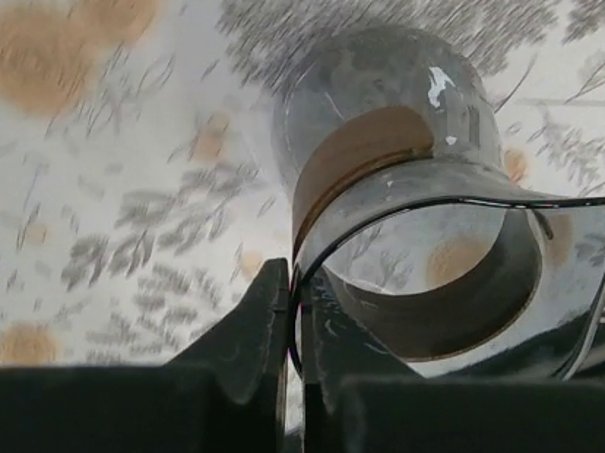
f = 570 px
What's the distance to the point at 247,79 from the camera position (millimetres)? 240
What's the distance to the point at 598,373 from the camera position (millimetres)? 328
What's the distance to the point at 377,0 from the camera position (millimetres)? 233
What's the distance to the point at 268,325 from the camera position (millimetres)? 99
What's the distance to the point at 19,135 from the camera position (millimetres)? 240
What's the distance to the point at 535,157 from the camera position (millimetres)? 269
